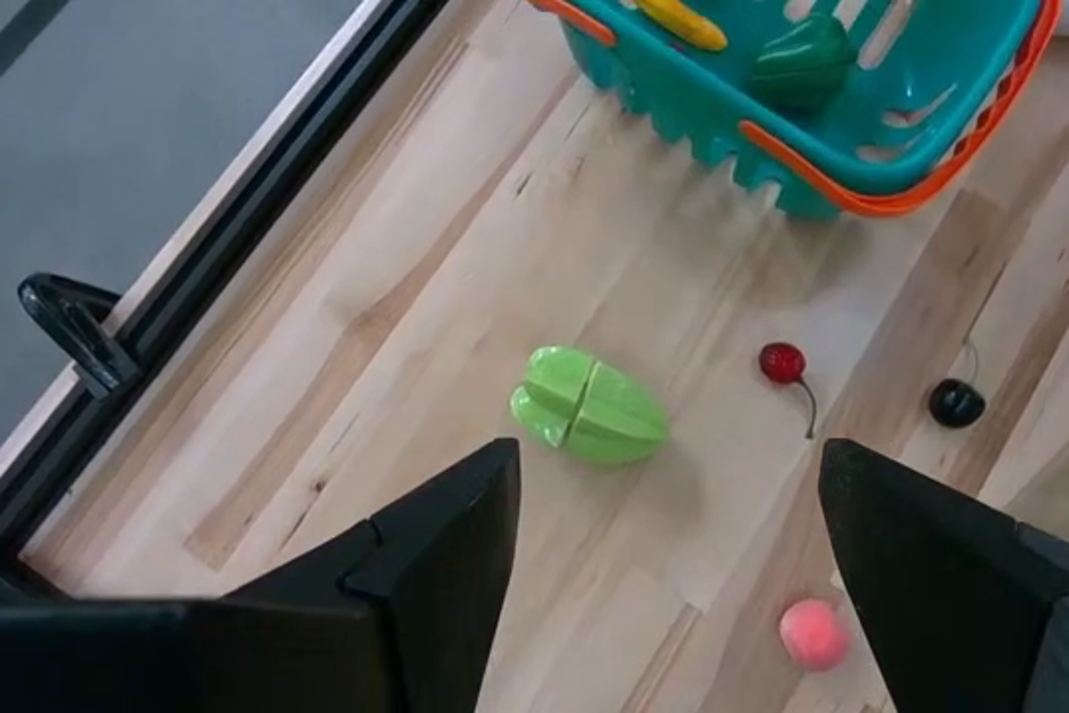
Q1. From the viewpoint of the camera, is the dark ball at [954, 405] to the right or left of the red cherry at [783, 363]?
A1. right

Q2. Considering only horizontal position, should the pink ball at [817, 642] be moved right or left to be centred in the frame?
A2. left

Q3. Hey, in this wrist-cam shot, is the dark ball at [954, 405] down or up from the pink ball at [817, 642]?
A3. up

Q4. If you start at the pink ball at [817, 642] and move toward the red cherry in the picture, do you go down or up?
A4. up

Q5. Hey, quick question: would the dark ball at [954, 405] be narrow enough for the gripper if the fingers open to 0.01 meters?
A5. no

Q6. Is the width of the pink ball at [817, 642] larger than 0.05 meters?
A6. no

